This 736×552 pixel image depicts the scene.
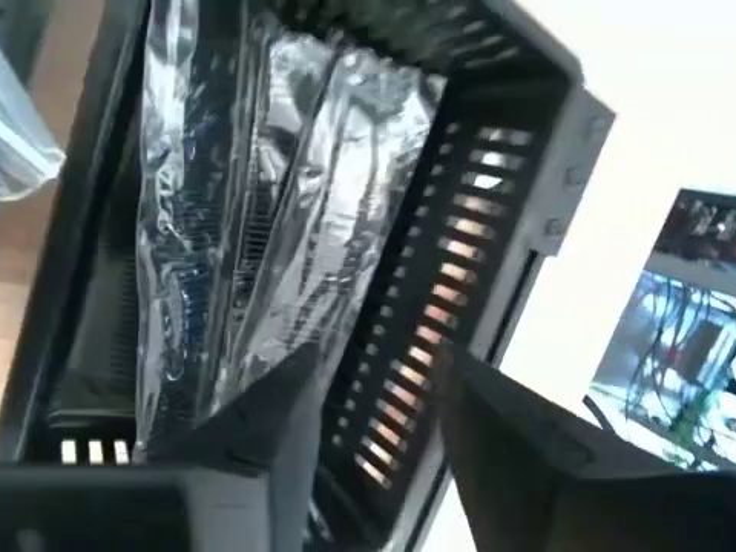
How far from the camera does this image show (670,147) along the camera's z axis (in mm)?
283

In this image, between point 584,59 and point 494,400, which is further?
point 584,59

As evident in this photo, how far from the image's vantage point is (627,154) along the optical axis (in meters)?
0.262

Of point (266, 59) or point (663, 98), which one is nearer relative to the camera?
point (266, 59)

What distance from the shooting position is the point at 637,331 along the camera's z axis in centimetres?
230.8

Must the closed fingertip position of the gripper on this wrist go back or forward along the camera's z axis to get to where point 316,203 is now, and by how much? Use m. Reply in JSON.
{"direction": "forward", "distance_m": 0.036}

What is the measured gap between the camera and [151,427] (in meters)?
0.135

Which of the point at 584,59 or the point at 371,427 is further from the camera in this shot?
the point at 584,59

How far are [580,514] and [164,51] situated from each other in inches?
4.94

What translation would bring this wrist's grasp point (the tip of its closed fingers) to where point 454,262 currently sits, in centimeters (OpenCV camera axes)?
(2.4, -2.3, 4.5)

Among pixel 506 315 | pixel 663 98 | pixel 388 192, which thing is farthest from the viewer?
pixel 663 98

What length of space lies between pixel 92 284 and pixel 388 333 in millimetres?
90

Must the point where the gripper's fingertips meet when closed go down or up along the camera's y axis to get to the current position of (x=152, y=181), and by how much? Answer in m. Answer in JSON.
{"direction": "up", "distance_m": 0.043}

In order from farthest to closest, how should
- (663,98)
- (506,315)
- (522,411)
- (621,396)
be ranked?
(621,396) → (663,98) → (506,315) → (522,411)

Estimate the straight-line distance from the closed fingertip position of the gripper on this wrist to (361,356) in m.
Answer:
0.062

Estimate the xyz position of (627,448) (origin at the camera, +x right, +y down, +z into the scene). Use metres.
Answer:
(0.033, 0.022, 0.065)

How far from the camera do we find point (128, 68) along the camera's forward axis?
114 millimetres

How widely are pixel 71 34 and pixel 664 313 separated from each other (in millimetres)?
2502

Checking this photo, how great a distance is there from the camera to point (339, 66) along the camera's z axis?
14.4cm

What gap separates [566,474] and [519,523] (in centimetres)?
1.5

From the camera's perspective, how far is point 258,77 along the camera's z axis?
0.443 feet

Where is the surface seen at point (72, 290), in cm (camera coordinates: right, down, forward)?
(-7.6, 0.4, 12.3)

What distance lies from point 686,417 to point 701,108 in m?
2.281

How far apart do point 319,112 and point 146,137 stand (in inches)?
1.92

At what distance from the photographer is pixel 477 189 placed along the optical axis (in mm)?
153

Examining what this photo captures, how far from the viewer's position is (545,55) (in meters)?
0.133

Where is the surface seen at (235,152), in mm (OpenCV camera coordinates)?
(-36, -34, 134)
